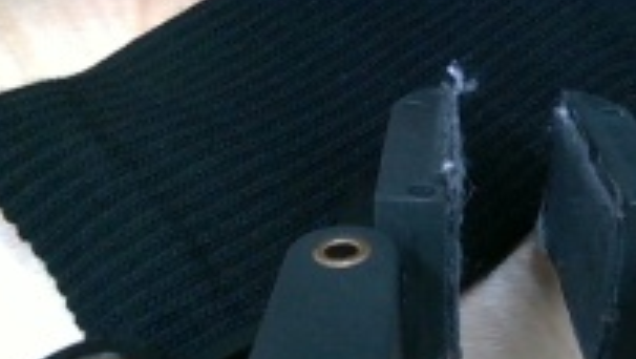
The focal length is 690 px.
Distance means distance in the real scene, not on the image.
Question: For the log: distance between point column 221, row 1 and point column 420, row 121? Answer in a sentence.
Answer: The distance from point column 221, row 1 to point column 420, row 121 is 55 millimetres.

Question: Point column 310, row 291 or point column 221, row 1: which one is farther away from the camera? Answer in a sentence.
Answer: In terms of distance to the camera, between point column 310, row 291 and point column 221, row 1 the larger belongs to point column 221, row 1.

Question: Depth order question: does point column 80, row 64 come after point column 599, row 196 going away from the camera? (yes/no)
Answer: Yes.

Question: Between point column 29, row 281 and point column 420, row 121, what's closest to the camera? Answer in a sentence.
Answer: Of point column 29, row 281 and point column 420, row 121, the camera is closer to point column 420, row 121.

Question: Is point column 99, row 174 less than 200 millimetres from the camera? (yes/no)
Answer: Yes.

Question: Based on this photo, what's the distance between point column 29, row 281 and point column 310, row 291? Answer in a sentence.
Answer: The vector from point column 29, row 281 to point column 310, row 291 has a length of 72 millimetres.

